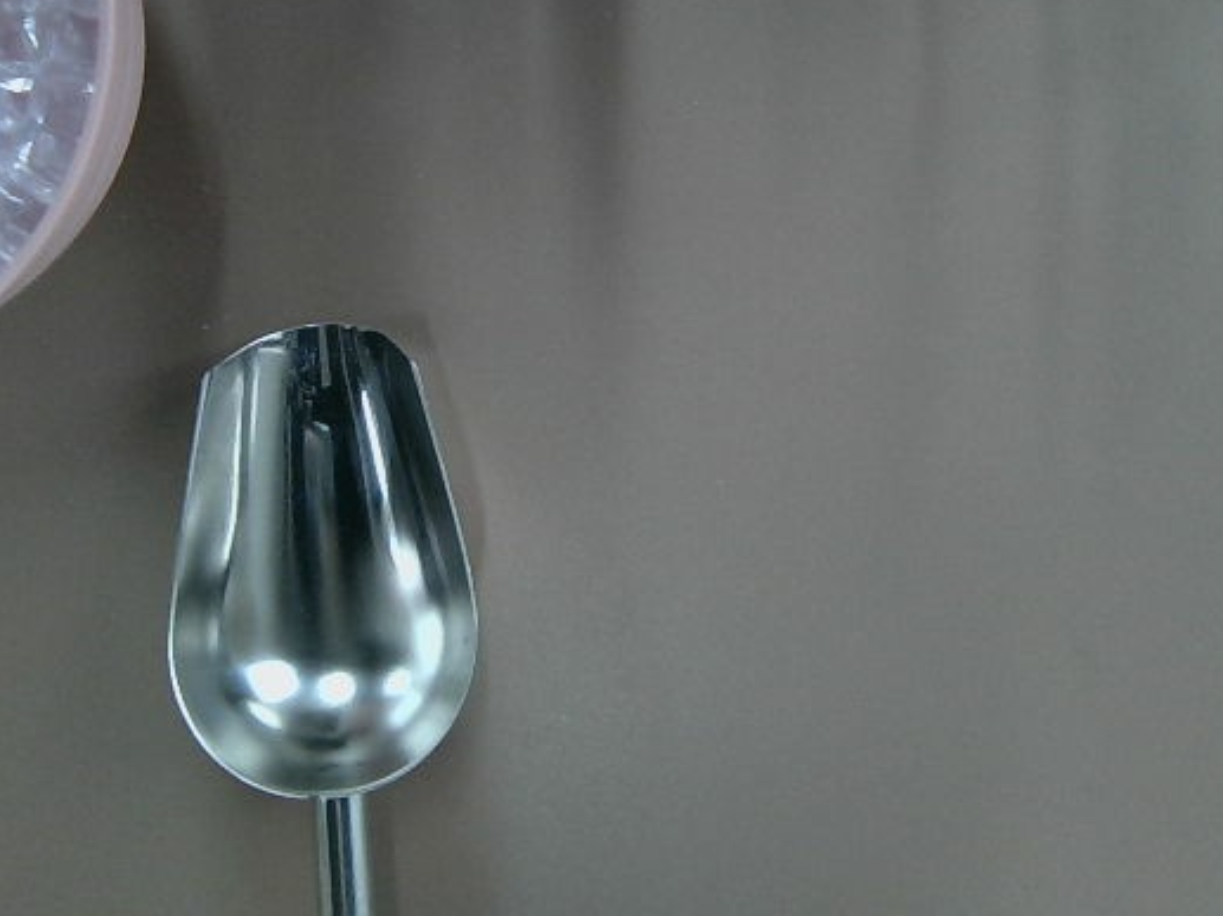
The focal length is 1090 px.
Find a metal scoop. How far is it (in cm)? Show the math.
Position in the image: (322, 590)
Edge pixels: (171, 620), (476, 620)
Span in pixels = 476 − 171 = 305 px
Physical span ≈ 9.6 cm
Depth = focal length × physical span / span in pixels = 1090 × 9.6 / 305 = 34.3 cm
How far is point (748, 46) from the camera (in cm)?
36.6
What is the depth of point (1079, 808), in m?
0.396
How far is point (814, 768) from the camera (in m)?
0.392
